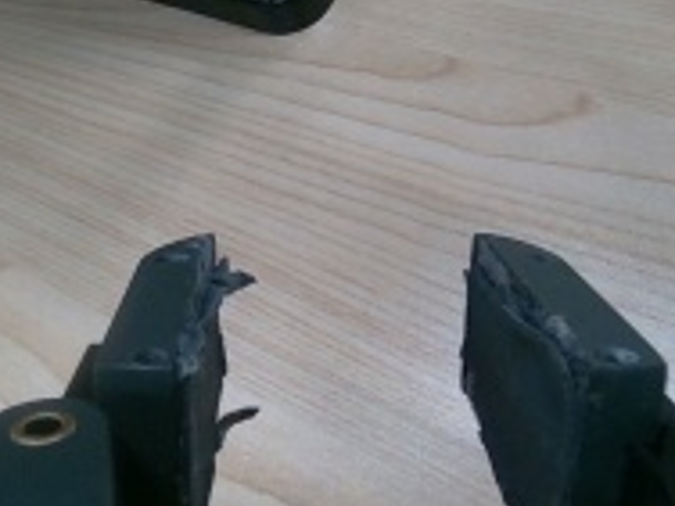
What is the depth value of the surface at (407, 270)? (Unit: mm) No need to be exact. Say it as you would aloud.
One hundred seventy-seven millimetres.
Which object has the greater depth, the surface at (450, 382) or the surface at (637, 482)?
The surface at (450, 382).
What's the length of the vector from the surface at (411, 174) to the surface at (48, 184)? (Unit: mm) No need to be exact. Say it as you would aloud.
One hundred millimetres.
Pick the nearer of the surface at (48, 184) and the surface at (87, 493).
The surface at (87, 493).
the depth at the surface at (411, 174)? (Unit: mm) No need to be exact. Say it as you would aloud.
One hundred eighty-seven millimetres.
